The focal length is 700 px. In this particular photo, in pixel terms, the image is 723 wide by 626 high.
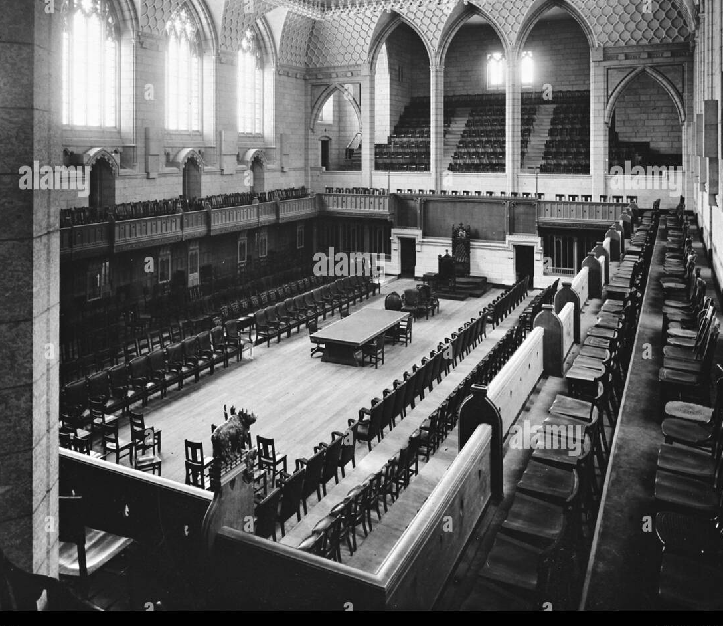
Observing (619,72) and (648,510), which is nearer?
(648,510)

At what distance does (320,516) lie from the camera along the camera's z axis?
8734 millimetres

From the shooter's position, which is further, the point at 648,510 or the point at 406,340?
the point at 406,340

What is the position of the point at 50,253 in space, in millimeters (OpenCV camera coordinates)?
(-1957, -373, 4365)

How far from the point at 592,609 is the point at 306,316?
15.0 meters

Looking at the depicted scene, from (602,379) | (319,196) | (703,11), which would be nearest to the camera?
(602,379)

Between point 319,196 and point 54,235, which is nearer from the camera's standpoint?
point 54,235

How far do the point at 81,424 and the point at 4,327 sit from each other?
23.1 feet

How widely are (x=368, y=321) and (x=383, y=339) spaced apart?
42.4 inches

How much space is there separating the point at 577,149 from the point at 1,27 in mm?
24491

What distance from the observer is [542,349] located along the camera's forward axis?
9.61 m

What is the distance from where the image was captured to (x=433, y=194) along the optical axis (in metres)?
26.1

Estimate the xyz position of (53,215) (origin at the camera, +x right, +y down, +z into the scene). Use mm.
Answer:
(-1957, -618, 4406)

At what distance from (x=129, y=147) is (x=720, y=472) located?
1812cm

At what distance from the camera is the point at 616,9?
75.1 ft

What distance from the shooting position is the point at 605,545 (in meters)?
4.49

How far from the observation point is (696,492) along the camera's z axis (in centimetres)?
462

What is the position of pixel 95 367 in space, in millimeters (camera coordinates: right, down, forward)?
(-5493, 1132, 14436)

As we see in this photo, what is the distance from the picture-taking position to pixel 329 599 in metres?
4.46

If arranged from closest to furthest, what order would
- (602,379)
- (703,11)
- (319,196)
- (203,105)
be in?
(602,379) → (703,11) → (203,105) → (319,196)

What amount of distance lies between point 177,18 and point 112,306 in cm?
946

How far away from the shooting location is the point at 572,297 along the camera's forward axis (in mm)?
11034

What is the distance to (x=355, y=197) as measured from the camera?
1059 inches
